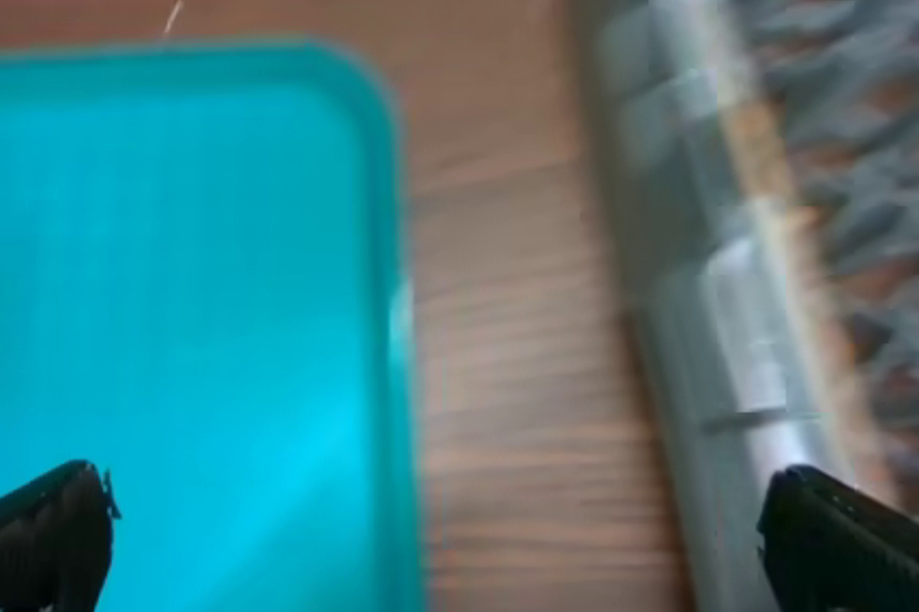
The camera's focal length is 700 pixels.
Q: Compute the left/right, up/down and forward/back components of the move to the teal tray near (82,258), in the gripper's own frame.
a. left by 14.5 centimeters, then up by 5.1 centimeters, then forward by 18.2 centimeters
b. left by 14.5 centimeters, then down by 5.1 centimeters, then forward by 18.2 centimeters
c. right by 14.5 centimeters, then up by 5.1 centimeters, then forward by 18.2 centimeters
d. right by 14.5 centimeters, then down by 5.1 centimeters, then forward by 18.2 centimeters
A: b. left by 14.5 centimeters, then down by 5.1 centimeters, then forward by 18.2 centimeters
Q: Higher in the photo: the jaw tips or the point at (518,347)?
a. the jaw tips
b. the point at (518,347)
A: b. the point at (518,347)
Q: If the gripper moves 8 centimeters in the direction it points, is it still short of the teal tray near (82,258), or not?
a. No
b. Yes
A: b. Yes
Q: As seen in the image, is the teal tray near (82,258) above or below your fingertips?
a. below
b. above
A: b. above
